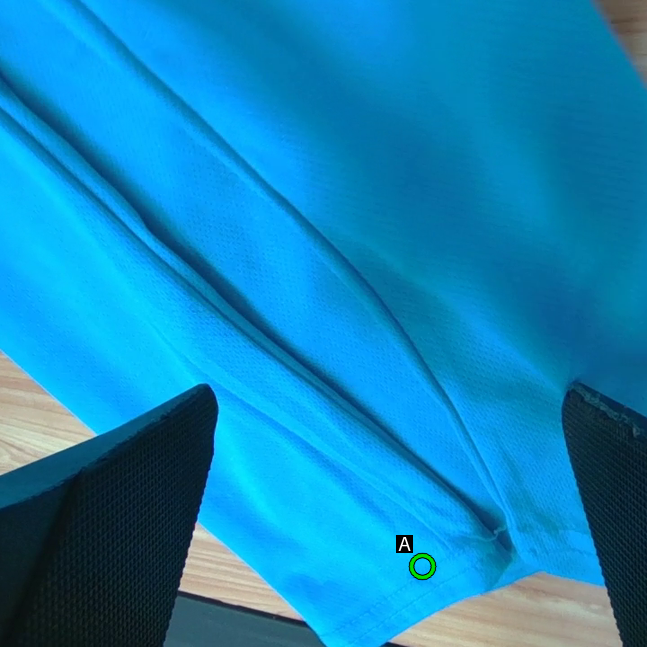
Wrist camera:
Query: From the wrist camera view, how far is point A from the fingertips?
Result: Around 4.1 inches.
